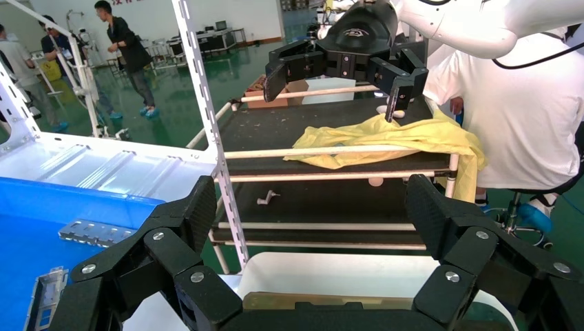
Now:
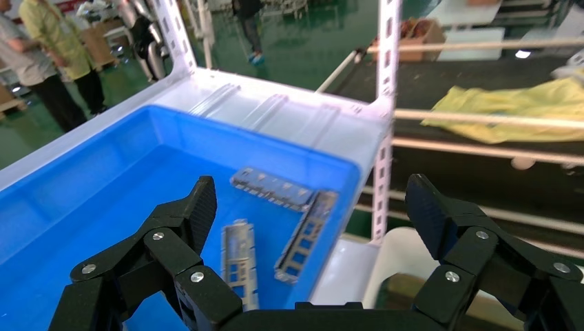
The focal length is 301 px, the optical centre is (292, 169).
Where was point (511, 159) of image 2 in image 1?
[367, 179]
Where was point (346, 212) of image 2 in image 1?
hidden
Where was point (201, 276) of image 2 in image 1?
on the gripper
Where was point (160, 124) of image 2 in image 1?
out of view
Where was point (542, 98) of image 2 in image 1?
[368, 129]
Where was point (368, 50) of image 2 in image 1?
[242, 100]
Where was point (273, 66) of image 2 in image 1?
[169, 118]
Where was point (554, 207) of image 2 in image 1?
[399, 213]
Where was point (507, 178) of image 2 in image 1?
[366, 195]
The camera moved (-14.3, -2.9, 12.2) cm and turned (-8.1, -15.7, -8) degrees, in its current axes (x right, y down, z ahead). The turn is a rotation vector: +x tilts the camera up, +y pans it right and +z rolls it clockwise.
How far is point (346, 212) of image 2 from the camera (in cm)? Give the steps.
In image 1: hidden, so can't triangulate
Depth by eye ≈ 32.2 cm
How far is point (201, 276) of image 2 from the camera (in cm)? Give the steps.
In image 1: it moves with the camera, so can't triangulate
Depth by eye ≈ 8.6 cm
